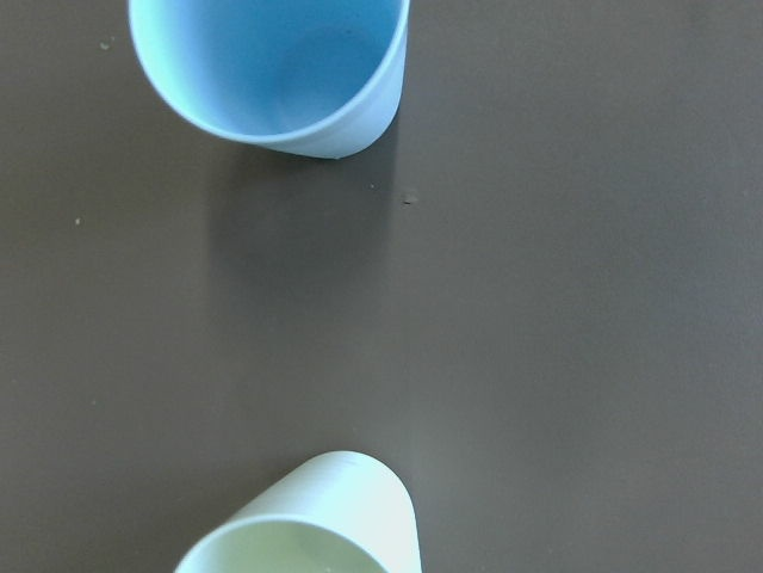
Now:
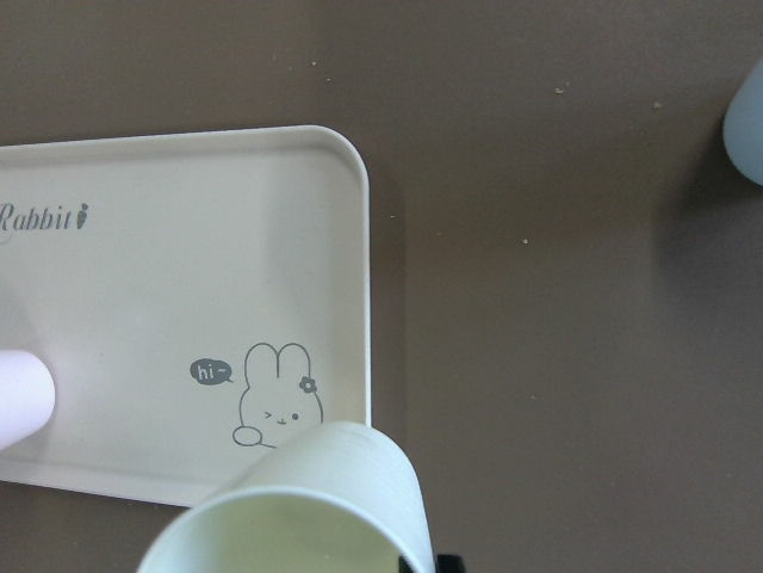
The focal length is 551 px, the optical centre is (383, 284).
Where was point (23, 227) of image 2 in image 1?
out of view
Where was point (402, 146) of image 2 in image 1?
out of view
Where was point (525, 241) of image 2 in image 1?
[77, 222]
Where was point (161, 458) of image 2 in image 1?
out of view
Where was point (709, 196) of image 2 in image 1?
[262, 167]
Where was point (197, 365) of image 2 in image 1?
out of view
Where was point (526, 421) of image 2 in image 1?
[89, 433]
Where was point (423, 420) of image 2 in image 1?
out of view
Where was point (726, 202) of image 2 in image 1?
[279, 174]
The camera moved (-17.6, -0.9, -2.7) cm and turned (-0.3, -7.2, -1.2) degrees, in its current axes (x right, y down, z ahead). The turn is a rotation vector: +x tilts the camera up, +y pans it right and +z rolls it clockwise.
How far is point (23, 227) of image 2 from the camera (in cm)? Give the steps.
In image 1: out of view, so can't triangulate
Depth ≈ 36.6 cm
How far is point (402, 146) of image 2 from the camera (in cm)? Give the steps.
In image 1: out of view, so can't triangulate
Depth ≈ 29.9 cm
